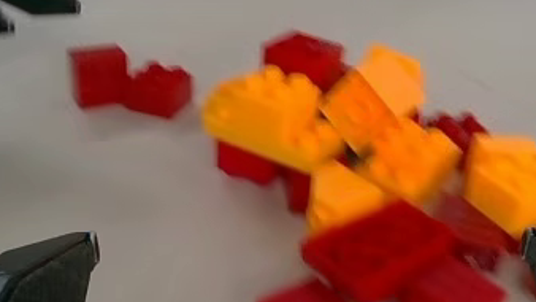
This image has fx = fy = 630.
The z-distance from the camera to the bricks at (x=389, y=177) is 0.295 meters.
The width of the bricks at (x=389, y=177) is 0.039 meters.
